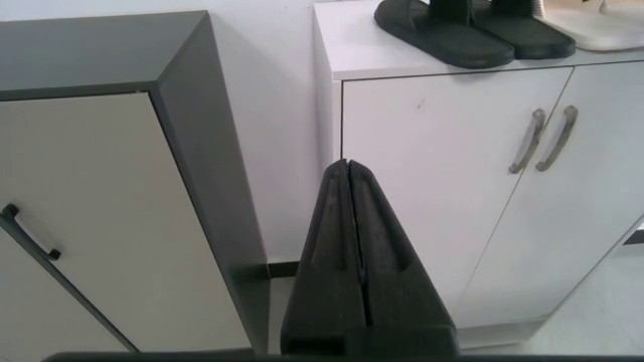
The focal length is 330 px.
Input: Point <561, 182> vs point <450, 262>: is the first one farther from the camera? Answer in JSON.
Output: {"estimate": false}
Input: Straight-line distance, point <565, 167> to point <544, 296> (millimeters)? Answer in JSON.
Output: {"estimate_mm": 404}
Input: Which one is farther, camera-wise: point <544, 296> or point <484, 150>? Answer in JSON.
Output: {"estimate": "point <544, 296>"}
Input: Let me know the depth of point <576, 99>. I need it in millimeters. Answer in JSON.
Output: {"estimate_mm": 349}
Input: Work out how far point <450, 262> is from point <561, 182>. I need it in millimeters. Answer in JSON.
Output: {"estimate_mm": 214}
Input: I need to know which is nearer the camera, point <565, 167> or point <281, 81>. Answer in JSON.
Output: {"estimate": "point <565, 167>"}
